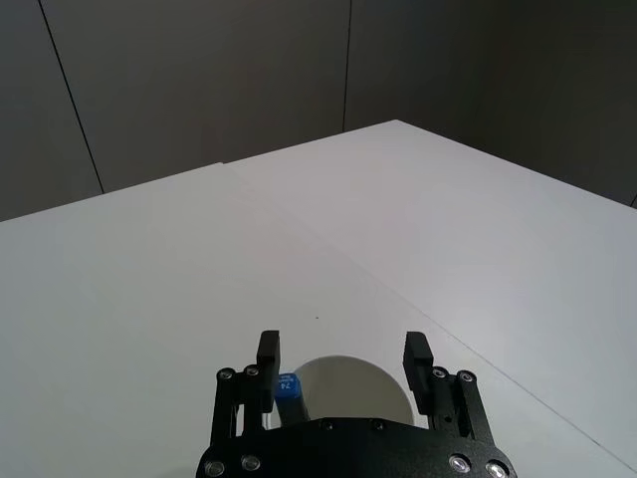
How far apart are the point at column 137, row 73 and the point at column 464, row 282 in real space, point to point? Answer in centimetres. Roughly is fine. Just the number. 115
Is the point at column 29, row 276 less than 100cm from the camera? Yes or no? Yes.
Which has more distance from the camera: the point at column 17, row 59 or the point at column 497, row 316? point at column 17, row 59
